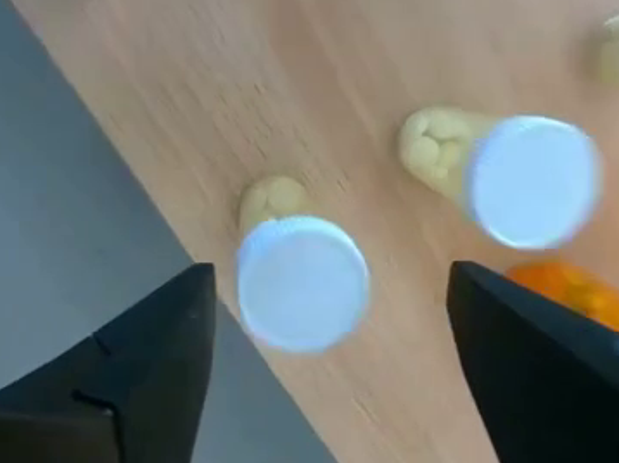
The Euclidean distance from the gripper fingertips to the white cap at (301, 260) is 1 centimeter.
